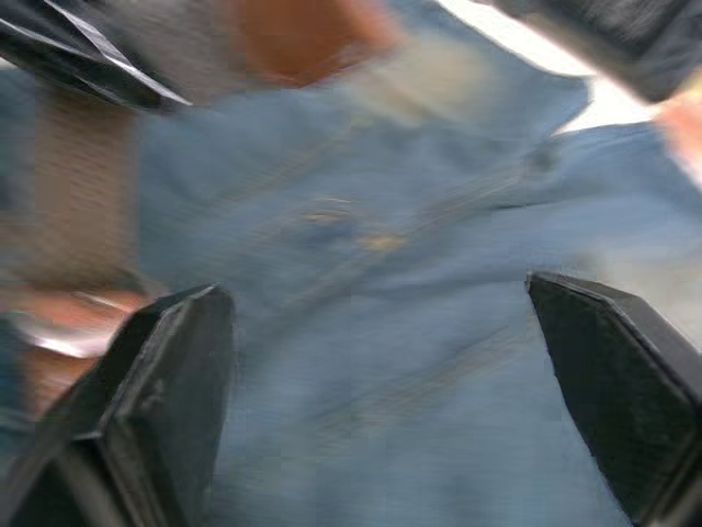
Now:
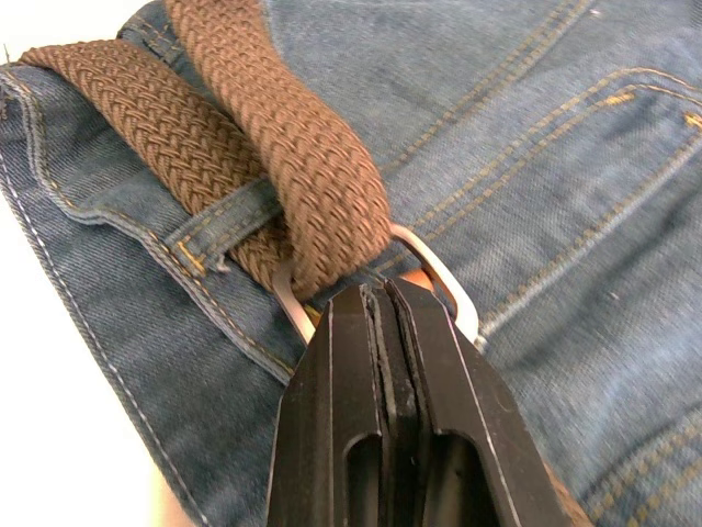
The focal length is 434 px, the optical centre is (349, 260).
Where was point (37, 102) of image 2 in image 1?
out of view
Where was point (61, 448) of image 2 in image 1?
out of view
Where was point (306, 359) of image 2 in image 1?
on the gripper
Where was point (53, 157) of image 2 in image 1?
out of view
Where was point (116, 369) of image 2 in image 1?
out of view
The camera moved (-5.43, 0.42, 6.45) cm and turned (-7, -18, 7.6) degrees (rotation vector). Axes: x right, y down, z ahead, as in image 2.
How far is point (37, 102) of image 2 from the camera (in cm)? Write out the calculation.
Match in image 1: out of view, so can't triangulate
Estimated depth ≈ 12.4 cm
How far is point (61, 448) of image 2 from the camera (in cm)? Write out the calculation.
Match in image 1: out of view, so can't triangulate
Estimated depth ≈ 11.7 cm
